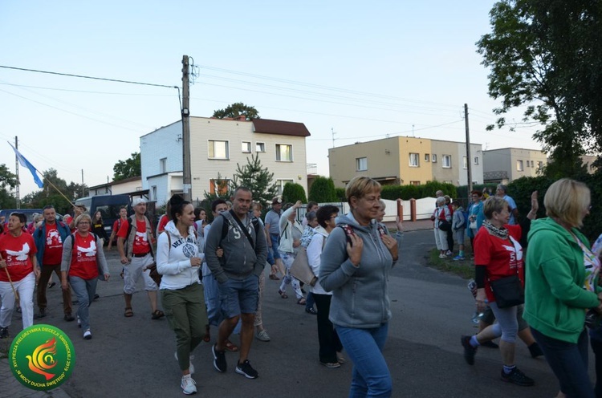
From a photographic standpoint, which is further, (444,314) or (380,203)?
(444,314)

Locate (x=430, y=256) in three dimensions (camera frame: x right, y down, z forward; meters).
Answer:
(3.81, 1.69, 13.70)

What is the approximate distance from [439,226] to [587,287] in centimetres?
1028

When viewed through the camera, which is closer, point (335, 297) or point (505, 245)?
point (335, 297)

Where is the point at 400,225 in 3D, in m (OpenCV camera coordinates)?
(0.89, 0.24, 4.15)

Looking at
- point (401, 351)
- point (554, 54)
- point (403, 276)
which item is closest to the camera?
point (401, 351)

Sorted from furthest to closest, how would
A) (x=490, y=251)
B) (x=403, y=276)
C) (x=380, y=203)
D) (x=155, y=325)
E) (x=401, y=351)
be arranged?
(x=403, y=276) → (x=155, y=325) → (x=401, y=351) → (x=490, y=251) → (x=380, y=203)

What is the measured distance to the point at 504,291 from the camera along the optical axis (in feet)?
14.6

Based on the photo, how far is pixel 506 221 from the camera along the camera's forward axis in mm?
4688

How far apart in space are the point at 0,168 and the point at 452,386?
202ft

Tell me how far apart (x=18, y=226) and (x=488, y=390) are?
255 inches

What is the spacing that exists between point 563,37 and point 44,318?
14447 millimetres

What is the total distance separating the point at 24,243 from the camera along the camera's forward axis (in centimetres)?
671

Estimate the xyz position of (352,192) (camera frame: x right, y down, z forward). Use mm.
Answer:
(371, -43, 3342)

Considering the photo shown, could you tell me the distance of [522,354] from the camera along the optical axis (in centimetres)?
549

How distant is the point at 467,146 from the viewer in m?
29.6

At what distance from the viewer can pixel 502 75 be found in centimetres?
2011

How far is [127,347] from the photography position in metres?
6.32

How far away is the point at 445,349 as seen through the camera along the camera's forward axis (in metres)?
5.77

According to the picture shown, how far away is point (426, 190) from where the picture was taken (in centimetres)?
3678

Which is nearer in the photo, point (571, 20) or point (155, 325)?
point (155, 325)

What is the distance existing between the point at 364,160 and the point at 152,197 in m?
21.2

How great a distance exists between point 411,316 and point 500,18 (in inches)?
672
